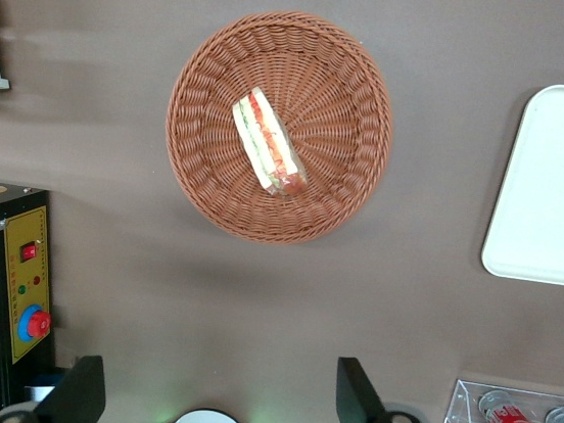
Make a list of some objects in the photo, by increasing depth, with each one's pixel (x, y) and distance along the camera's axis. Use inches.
- wrapped sandwich: [267, 144], 18.8 in
- round wicker basket: [328, 92], 21.0 in

